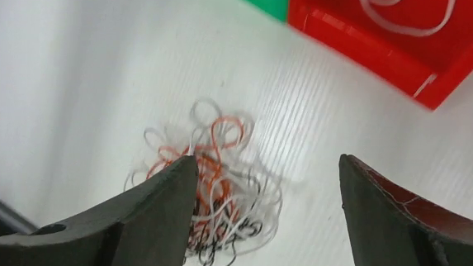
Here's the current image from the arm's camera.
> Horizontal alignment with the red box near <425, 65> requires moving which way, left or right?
right
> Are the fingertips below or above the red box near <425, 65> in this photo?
below
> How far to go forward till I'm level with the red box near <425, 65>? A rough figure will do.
about 8 centimetres
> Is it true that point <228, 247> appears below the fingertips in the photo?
yes
